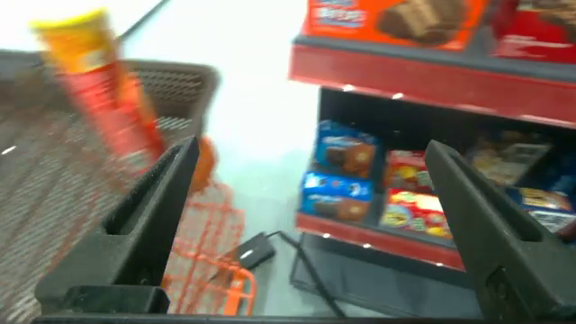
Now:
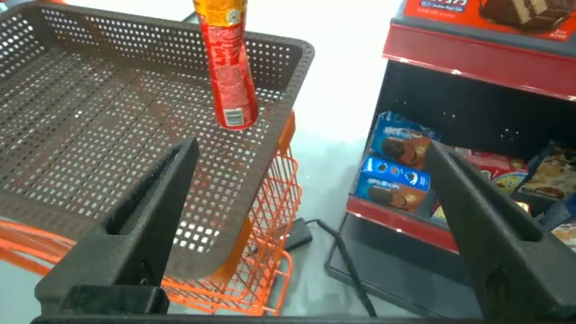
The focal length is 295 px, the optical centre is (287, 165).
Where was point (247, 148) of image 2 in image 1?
hidden
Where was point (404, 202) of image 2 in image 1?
[350, 214]
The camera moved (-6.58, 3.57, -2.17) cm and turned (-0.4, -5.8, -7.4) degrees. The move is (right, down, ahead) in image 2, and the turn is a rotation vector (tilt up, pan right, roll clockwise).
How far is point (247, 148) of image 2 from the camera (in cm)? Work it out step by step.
In image 1: hidden, so can't triangulate
Estimated depth ~ 40.8 cm
